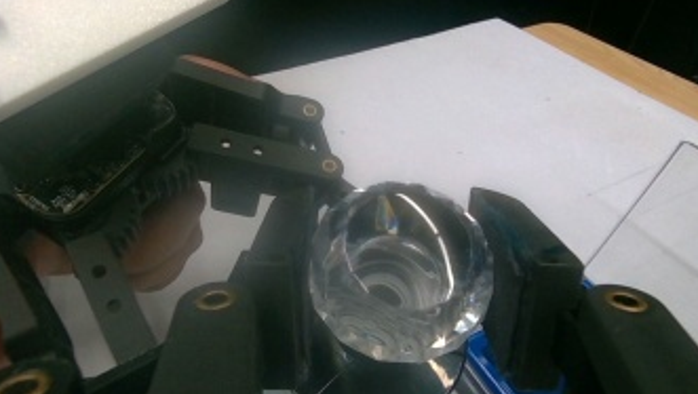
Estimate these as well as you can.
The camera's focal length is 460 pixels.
Is there a crystal knob in this image?
yes
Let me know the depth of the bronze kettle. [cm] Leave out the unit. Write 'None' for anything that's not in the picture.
None
